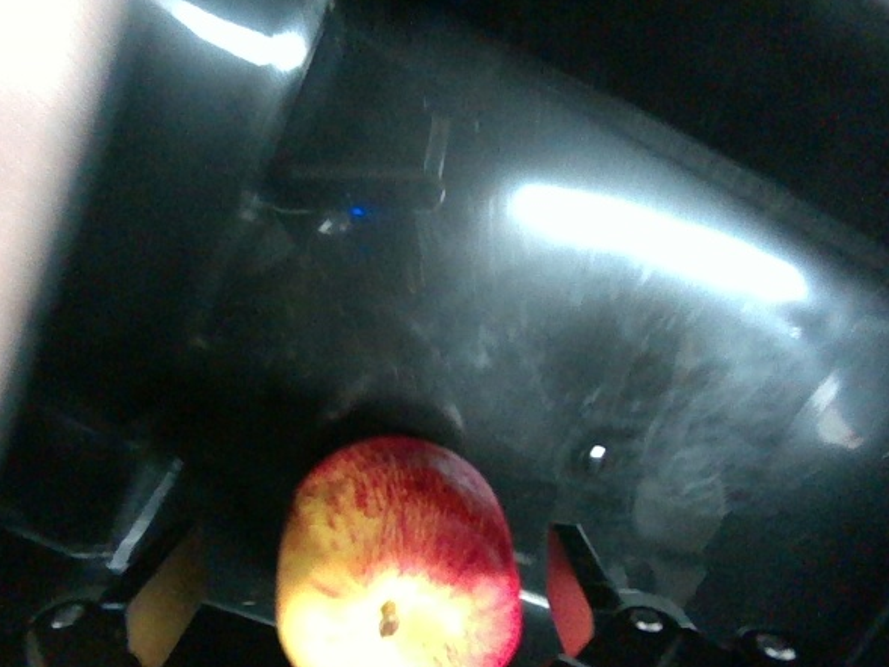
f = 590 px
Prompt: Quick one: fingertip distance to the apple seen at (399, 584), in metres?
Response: 0.021 metres.

